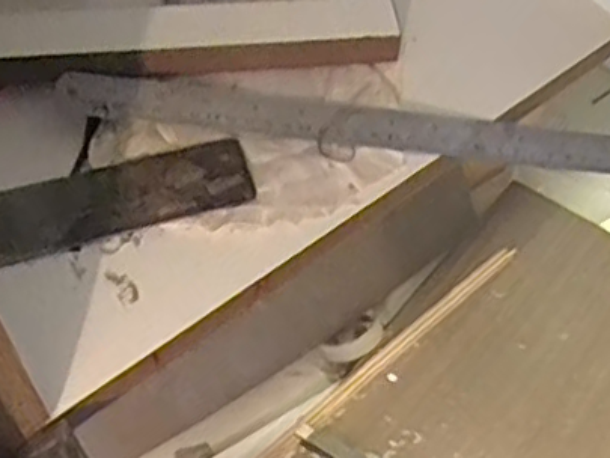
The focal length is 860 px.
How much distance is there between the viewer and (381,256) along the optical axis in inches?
43.84

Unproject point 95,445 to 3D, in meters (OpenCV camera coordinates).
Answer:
(-0.227, 0.235, 0.952)

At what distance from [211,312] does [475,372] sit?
2.239 feet

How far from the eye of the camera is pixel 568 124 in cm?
132.8

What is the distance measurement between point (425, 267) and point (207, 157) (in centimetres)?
72.5

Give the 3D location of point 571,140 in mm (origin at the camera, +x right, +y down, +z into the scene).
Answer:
(153, -51, 490)

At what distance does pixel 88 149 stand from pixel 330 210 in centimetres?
13.2

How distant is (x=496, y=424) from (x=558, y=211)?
34.0 centimetres

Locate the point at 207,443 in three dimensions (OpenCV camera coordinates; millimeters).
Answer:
(-115, 253, 1025)

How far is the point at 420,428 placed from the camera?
99.6 cm

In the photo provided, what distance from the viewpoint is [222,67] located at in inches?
19.40

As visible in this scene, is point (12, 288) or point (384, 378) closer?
point (12, 288)

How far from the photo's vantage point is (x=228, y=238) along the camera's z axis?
436 millimetres

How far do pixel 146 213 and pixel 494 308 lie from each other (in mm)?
717

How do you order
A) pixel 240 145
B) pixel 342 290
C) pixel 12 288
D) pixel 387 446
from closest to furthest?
pixel 12 288 < pixel 240 145 < pixel 387 446 < pixel 342 290

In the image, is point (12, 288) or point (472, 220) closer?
point (12, 288)

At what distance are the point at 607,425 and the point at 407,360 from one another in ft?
0.80

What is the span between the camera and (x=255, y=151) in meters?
0.47

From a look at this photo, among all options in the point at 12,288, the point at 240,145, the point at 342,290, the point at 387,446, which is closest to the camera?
the point at 12,288

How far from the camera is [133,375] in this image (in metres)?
0.40

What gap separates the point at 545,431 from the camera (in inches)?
38.56

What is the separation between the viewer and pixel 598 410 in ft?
3.25

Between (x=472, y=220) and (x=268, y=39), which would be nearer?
(x=268, y=39)
